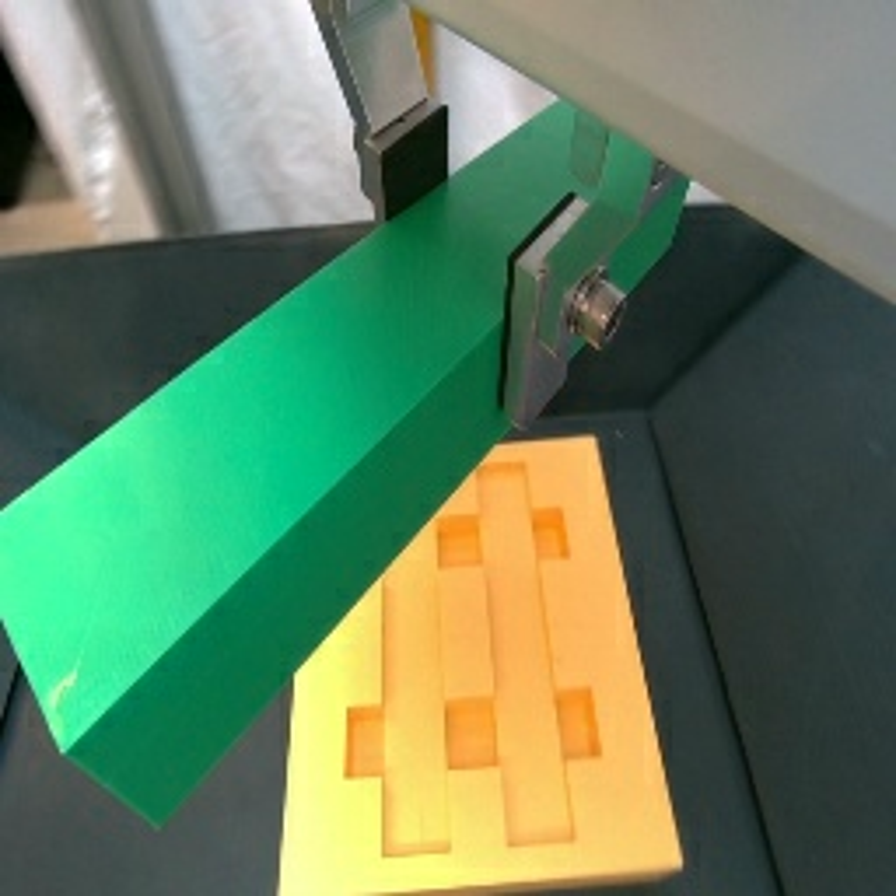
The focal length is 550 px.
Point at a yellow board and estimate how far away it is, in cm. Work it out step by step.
Pixel: (481, 719)
Edge pixels: (297, 688), (638, 655)
Span in the image = sqrt((638 - 297)^2 + (688 - 655)^2) = 343 px
True span ≈ 22.5 cm
Distance = focal length * true span / span in the image = 550 * 22.5 / 343 = 36.1 cm
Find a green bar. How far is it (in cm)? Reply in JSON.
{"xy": [176, 575], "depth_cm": 9.8}
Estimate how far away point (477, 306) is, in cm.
13.7
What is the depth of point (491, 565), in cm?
40.3
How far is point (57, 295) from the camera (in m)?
0.419
